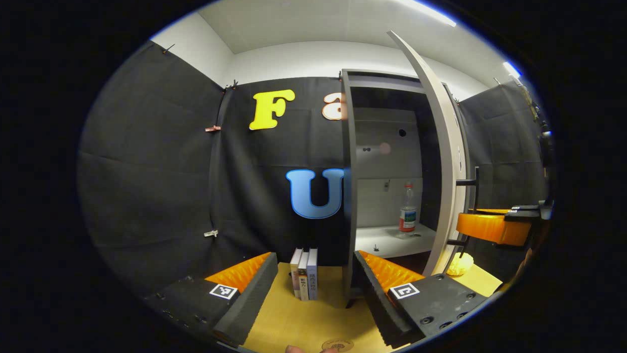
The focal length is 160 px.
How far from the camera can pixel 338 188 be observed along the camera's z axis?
31.13 inches

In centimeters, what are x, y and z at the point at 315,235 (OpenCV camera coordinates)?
(1.0, 35.7, 79.9)

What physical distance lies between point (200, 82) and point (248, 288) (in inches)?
42.34

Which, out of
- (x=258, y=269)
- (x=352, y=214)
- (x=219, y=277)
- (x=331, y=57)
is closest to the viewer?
(x=219, y=277)

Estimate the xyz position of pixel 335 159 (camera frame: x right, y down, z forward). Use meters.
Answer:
(0.111, -0.097, 0.815)

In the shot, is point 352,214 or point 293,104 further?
point 293,104

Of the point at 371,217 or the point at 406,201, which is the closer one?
the point at 406,201

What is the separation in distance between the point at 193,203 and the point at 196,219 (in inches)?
3.89

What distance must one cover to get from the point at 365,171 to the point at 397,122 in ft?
0.97

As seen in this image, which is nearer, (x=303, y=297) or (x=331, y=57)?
(x=303, y=297)

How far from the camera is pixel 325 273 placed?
69.6 cm

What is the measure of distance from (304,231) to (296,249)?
20.8 centimetres

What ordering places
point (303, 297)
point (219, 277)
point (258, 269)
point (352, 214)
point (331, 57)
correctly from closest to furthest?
point (219, 277) → point (258, 269) → point (352, 214) → point (303, 297) → point (331, 57)

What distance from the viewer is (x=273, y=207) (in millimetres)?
818

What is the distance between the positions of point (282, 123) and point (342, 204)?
593 millimetres

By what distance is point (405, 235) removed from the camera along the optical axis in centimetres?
45.9

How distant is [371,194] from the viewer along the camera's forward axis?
61.4 centimetres

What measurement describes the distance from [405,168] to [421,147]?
0.13 meters

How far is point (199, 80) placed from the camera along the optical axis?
0.59 m

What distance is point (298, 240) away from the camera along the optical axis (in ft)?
2.64

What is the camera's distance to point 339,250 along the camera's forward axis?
785 millimetres

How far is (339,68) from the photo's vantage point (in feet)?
2.84

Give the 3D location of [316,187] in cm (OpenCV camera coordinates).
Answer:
(1.3, 6.3, 80.6)
